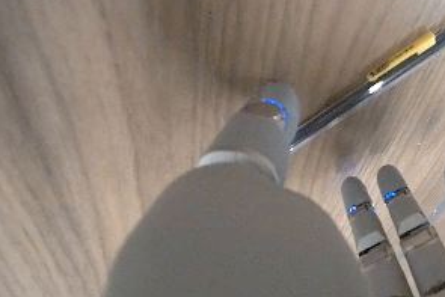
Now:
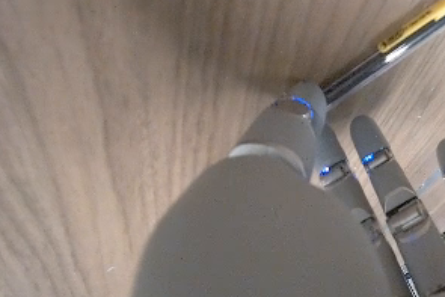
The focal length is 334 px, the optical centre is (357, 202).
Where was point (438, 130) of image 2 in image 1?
[441, 156]
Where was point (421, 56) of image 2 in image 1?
[413, 86]
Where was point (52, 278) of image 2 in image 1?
[90, 296]
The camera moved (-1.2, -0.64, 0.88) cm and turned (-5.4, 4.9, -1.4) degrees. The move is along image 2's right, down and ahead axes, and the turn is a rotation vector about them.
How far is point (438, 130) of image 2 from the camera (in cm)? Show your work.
In image 1: (441, 156)
Lens distortion: small, but non-square pixels can throw off triangulation
Estimated depth: about 20.3 cm
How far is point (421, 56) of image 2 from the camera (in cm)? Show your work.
In image 1: (413, 86)
Lens distortion: small, but non-square pixels can throw off triangulation
Estimated depth: about 13.9 cm
